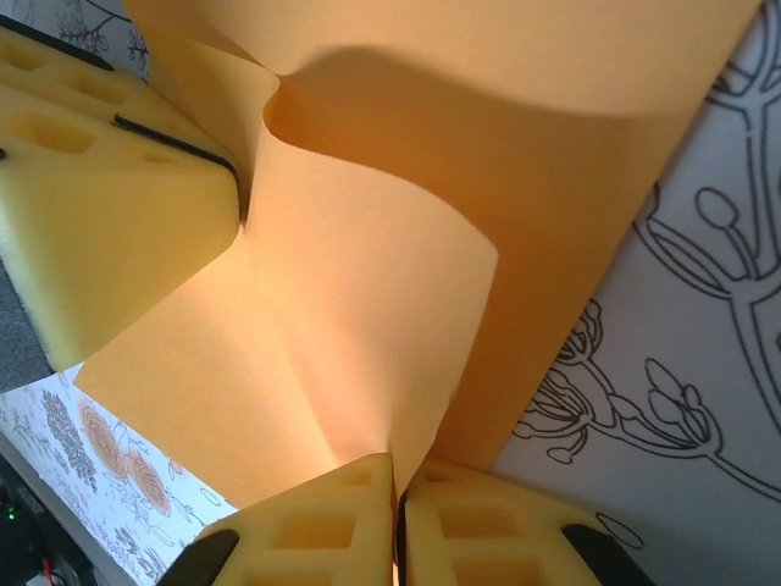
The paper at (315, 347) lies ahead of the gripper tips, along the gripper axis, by 1 centimetre.
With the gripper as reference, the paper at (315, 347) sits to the left.
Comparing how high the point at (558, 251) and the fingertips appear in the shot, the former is higher.
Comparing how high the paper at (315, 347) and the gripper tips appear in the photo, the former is higher.
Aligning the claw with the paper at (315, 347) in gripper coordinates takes 1.6 cm left and 2.3 cm up.
